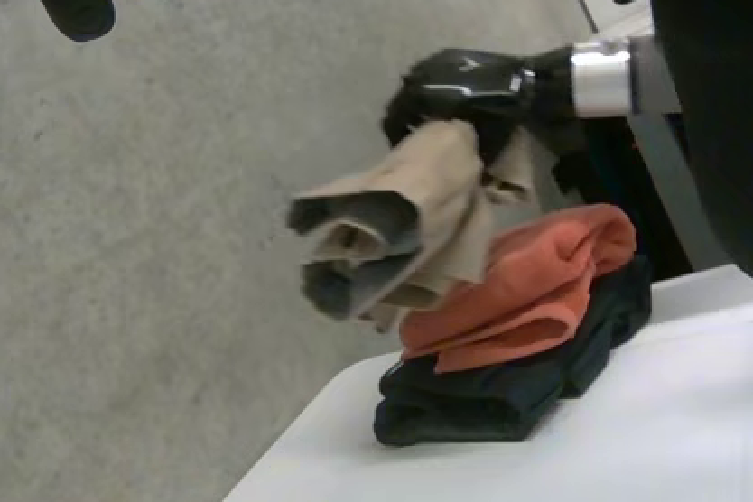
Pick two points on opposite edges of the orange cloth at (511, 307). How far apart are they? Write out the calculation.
Real size: about 22.6 cm
Opposite edges: (439, 371), (620, 211)
Size in pixels = sqrt((620 - 439)^2 + (371 - 211)^2) = 242 px
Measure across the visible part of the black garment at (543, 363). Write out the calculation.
Real size: about 28.4 cm
Opposite edges: (377, 439), (649, 316)
Size in pixels = sqrt((649 - 377)^2 + (439 - 316)^2) = 299 px
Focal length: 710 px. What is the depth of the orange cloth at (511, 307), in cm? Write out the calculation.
Depth = focal length * real size / size in pixels = 710 * 22.6 / 242 = 66.3 cm
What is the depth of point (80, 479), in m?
0.669
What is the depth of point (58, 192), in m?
0.751
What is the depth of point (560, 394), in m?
0.606
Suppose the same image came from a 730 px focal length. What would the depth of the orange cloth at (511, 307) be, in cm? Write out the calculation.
Depth = focal length * real size / size in pixels = 730 * 22.6 / 242 = 68.2 cm
